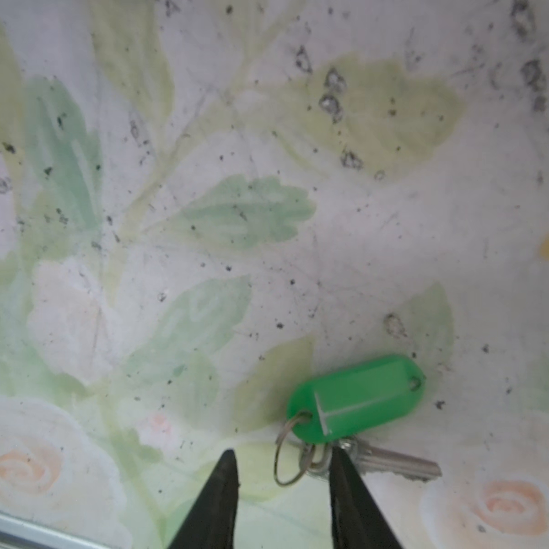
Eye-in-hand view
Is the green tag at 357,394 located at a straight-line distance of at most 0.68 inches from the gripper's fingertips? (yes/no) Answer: no
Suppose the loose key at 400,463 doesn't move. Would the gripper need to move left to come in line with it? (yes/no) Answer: no
